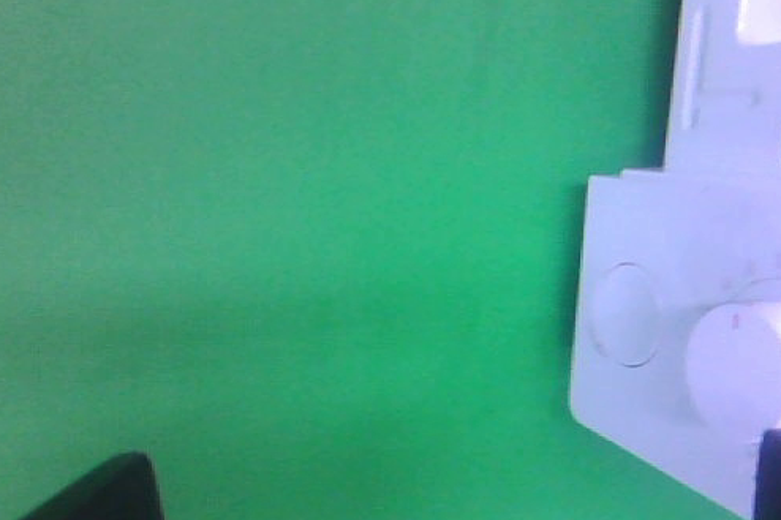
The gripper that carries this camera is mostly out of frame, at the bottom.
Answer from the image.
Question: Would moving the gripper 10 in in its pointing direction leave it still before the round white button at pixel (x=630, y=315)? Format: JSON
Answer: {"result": false}

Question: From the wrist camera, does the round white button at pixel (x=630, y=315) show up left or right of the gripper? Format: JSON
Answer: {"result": "right"}

